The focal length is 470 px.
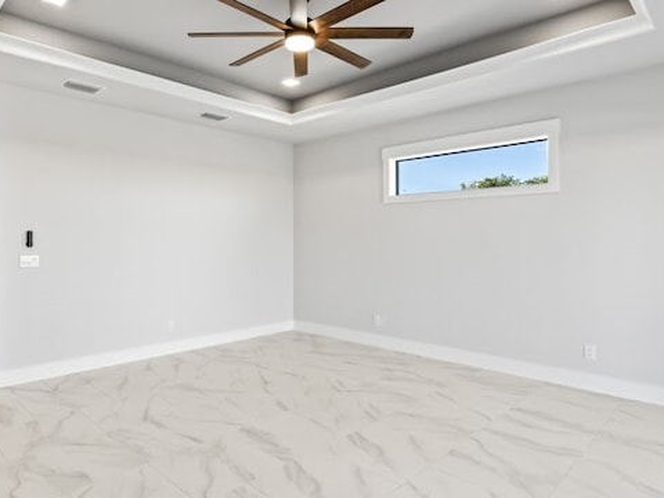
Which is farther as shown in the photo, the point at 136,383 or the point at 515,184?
the point at 515,184

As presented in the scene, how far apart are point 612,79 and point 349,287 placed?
357 centimetres

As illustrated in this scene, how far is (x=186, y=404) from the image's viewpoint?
3711 millimetres

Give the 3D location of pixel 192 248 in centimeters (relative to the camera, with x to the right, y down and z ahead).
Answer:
(-170, -1, 562)

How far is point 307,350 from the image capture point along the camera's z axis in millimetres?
5674

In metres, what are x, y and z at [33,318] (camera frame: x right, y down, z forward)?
(-2.83, 0.66, 4.25)

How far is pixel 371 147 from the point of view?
603cm

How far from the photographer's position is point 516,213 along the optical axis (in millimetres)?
4865

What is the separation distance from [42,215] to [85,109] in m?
1.16

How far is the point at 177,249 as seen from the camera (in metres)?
5.46

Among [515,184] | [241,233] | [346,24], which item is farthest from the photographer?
[241,233]

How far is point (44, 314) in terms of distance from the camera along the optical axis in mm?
4327

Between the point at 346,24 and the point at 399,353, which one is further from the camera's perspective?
the point at 399,353

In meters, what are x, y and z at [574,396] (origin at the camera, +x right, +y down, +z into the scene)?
(2.06, 1.26, 4.21)

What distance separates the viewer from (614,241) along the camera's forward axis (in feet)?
14.1

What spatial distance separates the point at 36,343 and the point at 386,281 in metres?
3.88

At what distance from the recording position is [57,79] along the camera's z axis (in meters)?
3.97

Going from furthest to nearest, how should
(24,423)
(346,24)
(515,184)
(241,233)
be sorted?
(241,233) > (515,184) > (346,24) > (24,423)

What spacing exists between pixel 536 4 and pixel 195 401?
4.03 metres

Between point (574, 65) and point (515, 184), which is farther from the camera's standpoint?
point (515, 184)

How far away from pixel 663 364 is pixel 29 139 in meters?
5.87

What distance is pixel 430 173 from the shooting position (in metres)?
5.60

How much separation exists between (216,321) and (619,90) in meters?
4.81
